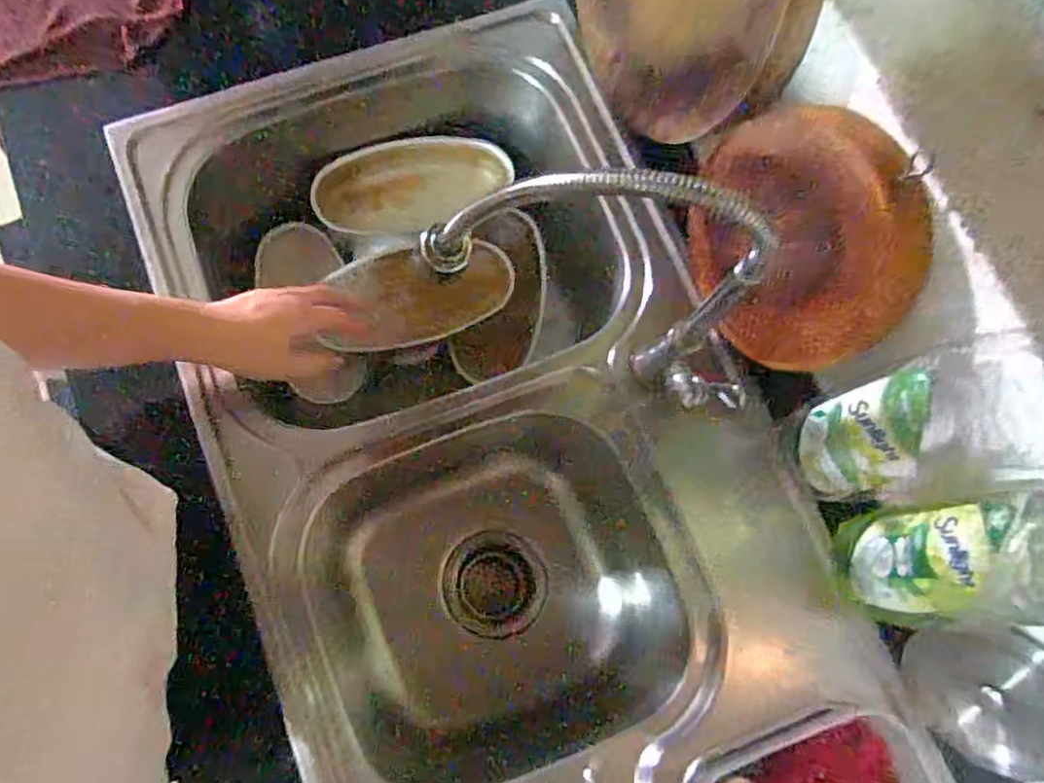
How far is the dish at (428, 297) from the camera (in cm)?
68.3
